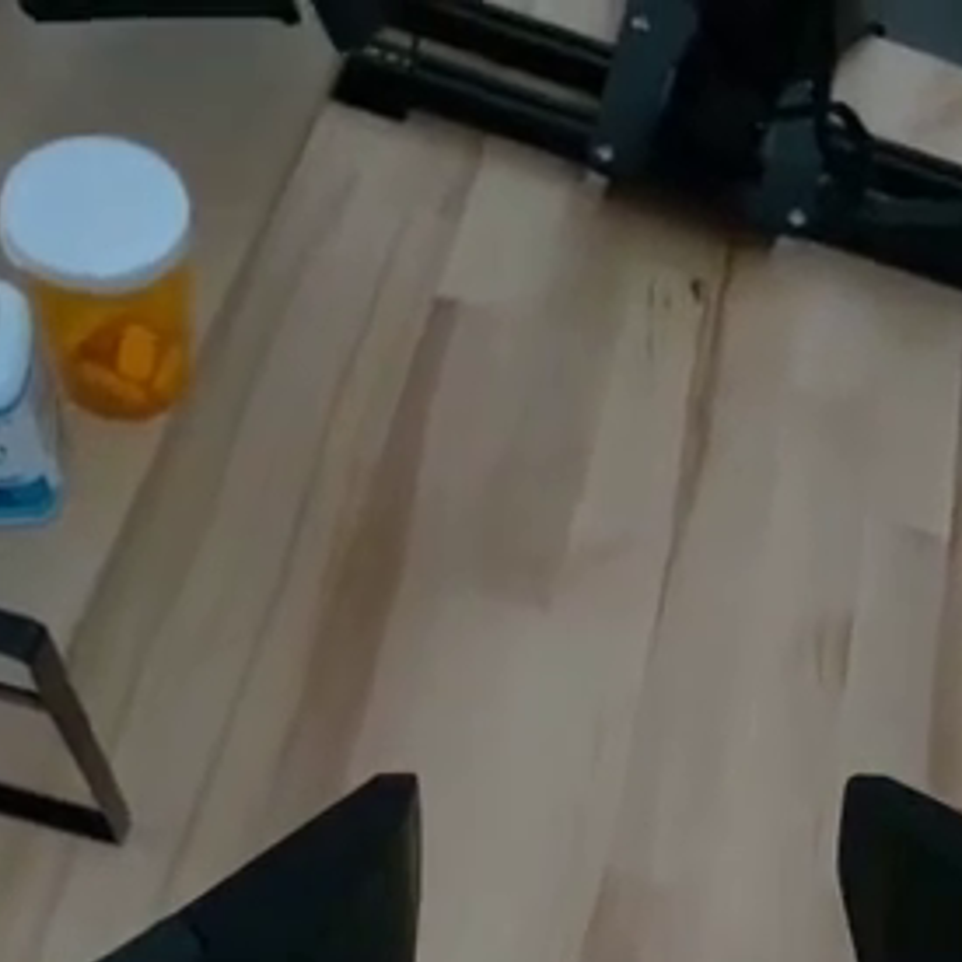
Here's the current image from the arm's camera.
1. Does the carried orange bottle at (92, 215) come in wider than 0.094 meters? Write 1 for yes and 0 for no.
0
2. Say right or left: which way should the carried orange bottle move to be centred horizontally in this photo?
right
